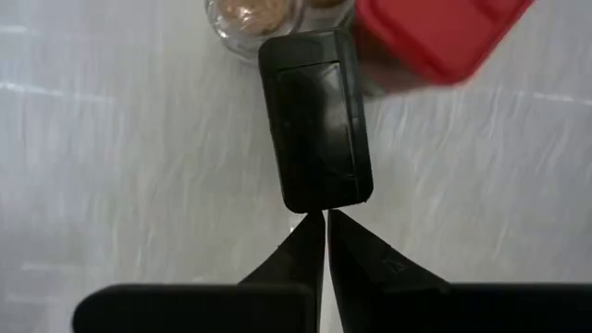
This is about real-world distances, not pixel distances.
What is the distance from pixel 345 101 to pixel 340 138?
0.010m

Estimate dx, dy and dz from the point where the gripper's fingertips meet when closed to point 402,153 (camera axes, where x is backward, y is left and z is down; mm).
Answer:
(-65, -51, -29)

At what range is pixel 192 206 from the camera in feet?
0.563

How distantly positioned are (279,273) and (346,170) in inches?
1.43

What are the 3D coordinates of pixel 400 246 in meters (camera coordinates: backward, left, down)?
(-0.185, -0.063, 0.047)

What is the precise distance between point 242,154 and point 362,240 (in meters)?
0.105

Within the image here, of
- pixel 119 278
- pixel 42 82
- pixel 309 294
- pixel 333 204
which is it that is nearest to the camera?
pixel 309 294

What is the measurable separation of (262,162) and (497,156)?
140mm

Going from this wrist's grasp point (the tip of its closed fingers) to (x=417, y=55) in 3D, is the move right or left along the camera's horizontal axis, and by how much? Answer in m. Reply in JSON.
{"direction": "right", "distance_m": 0.024}

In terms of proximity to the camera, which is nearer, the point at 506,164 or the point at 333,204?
the point at 333,204

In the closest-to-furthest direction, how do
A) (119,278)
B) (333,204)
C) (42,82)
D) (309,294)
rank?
(309,294) → (333,204) → (42,82) → (119,278)

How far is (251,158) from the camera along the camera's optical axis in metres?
0.169

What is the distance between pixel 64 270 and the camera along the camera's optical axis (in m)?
0.173

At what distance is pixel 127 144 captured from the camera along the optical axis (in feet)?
0.536

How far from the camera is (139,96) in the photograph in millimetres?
160

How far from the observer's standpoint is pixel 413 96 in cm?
16.9

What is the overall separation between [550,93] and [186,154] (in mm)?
214

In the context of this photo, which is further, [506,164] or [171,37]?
[506,164]

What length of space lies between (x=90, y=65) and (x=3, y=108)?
0.051 meters

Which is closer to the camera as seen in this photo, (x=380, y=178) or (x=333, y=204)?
(x=333, y=204)

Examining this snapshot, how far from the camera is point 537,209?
0.612 feet

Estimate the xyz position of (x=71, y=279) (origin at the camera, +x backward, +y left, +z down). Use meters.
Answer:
(-0.175, 0.134, 0.065)

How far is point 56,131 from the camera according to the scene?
16.0 cm

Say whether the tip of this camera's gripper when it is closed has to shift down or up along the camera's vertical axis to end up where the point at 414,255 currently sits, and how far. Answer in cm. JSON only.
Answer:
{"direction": "down", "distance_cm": 3.5}

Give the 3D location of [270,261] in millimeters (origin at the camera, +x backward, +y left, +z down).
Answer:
(-67, 6, 20)

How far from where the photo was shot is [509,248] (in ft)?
0.623

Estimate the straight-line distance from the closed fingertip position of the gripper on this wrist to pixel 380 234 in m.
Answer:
0.086
